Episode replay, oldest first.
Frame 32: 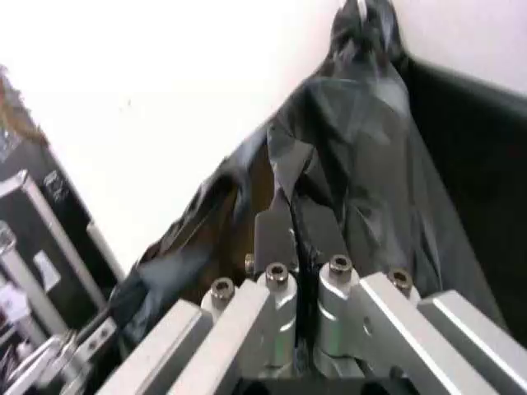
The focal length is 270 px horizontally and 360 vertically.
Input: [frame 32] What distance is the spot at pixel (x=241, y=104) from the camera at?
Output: About 43.3 cm.
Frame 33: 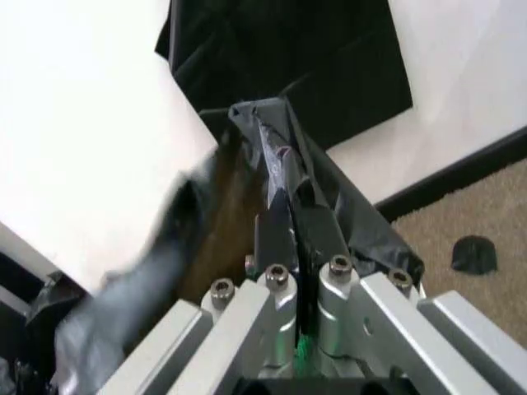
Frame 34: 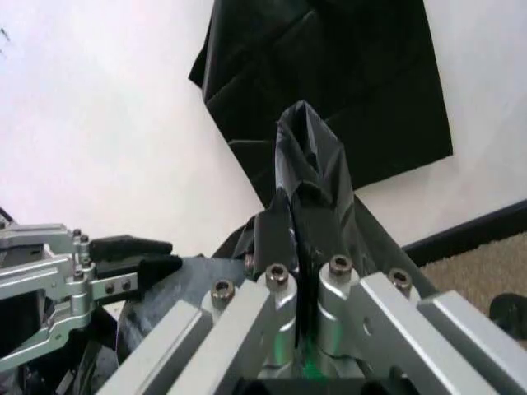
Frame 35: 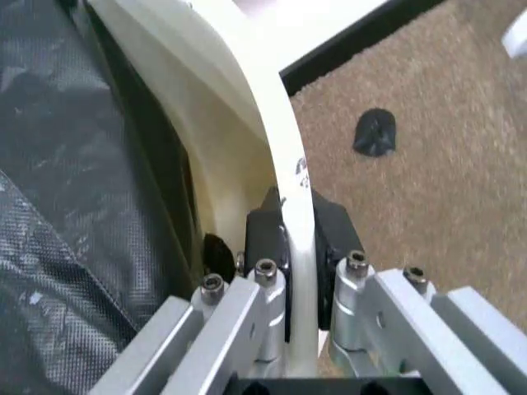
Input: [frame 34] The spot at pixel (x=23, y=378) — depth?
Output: About 84.2 cm.
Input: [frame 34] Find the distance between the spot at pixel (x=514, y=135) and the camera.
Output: About 41.9 cm.
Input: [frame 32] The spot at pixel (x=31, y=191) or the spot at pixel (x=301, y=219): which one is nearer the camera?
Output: The spot at pixel (x=301, y=219).
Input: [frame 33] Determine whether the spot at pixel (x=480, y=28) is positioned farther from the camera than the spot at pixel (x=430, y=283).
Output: No.
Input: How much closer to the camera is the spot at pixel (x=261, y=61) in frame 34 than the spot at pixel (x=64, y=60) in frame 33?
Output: 7.1 cm.
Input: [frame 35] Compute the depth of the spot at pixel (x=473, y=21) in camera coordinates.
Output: About 39.2 cm.
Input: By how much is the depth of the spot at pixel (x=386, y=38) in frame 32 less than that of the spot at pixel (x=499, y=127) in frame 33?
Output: 17.9 cm.
